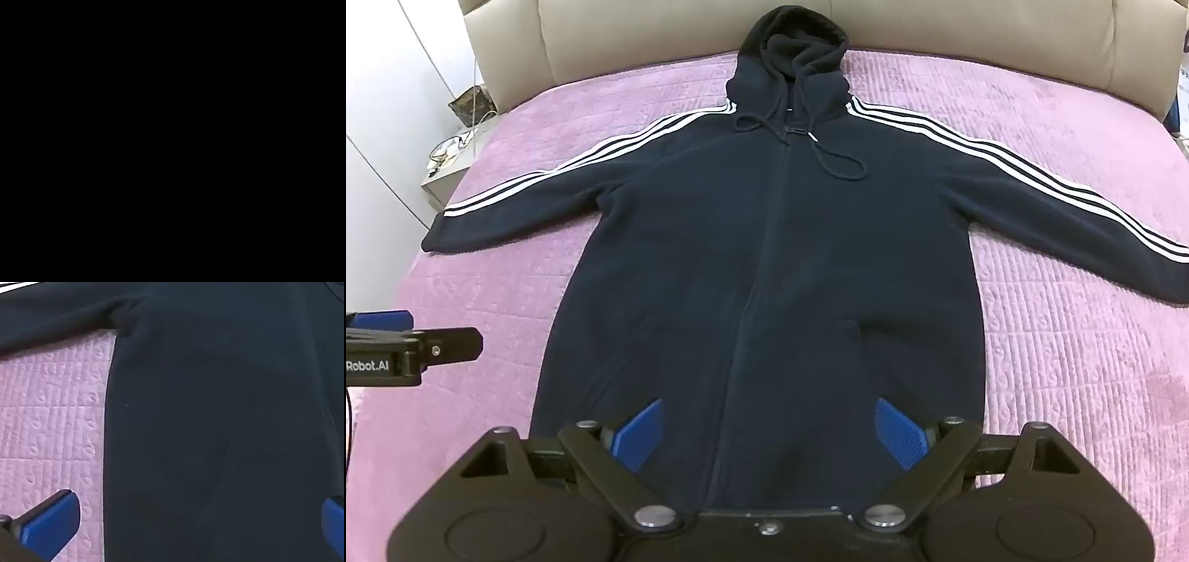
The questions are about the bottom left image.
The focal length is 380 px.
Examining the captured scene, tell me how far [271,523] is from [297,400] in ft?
0.47

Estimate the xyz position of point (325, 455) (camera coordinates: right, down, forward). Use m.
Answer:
(0.159, 0.036, 0.372)

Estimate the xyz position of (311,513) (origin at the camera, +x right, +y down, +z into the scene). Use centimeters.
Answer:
(13.4, 9.0, 34.5)

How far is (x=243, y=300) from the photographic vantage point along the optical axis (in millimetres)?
472

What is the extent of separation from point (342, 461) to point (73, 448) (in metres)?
0.28

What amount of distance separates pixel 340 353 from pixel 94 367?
30.0 cm

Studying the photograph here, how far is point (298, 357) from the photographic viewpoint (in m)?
0.43

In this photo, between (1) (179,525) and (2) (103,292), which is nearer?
(1) (179,525)

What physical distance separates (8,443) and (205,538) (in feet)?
0.75

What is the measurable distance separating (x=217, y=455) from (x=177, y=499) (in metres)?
0.06

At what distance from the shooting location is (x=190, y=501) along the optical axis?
1.162 feet

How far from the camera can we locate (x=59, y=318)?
0.45 m

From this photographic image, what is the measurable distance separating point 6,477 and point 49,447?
58mm

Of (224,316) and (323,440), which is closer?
(323,440)

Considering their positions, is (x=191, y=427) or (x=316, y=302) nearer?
(x=191, y=427)

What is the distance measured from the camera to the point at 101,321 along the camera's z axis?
454mm

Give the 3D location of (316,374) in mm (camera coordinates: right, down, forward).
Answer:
(169, -54, 420)

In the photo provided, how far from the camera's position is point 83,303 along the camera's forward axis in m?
0.46

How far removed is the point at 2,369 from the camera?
435mm

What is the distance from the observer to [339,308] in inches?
18.50

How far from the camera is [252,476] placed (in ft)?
1.20
